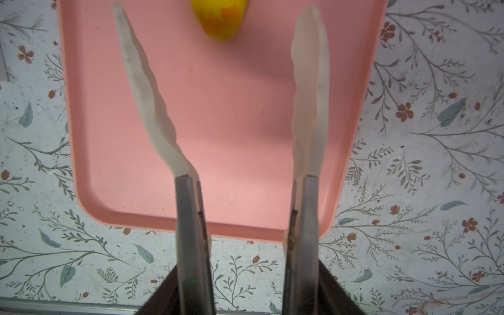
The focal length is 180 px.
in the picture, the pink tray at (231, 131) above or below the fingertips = above
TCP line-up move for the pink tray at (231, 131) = left by 0.6 in, then up by 1.0 in
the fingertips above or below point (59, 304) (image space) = above
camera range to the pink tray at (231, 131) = 7.0 in
